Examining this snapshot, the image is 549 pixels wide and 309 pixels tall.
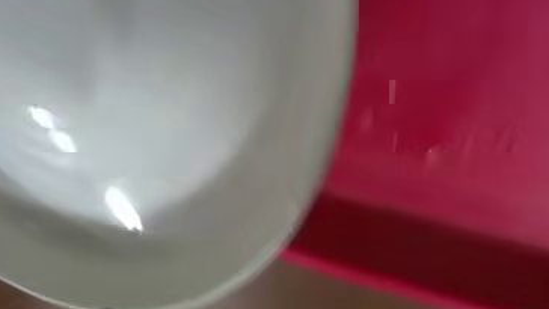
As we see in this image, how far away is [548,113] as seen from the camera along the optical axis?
0.10 metres

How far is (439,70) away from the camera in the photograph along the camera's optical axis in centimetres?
10.8

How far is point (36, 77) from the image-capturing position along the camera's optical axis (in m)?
0.14

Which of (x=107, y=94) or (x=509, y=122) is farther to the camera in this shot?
(x=107, y=94)

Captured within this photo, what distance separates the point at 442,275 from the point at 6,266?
0.13m

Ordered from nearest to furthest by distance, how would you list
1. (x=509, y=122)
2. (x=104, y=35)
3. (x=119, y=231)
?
(x=509, y=122) < (x=104, y=35) < (x=119, y=231)

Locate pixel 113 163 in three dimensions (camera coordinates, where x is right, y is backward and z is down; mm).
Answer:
(-50, -148, 3)

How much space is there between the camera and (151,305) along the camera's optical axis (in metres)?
0.14

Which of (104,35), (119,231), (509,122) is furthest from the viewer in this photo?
(119,231)

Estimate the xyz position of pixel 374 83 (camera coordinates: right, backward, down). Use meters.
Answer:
(0.023, -0.116, -0.016)

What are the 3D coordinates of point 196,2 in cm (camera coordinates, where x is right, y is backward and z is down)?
(-1.9, -11.5, -3.6)

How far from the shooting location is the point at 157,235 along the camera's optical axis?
0.484ft

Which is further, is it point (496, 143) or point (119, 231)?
point (119, 231)

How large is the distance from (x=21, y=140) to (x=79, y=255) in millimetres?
43

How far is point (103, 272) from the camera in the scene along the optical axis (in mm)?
149

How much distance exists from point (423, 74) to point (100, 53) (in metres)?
0.09

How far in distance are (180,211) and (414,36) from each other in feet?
0.26

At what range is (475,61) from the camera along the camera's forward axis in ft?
0.34

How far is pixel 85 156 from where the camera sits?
151 millimetres

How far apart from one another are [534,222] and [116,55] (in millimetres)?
113

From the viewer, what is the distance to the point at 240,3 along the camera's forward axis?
11.2cm

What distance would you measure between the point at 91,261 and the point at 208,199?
4.8 cm

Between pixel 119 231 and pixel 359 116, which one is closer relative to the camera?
pixel 359 116
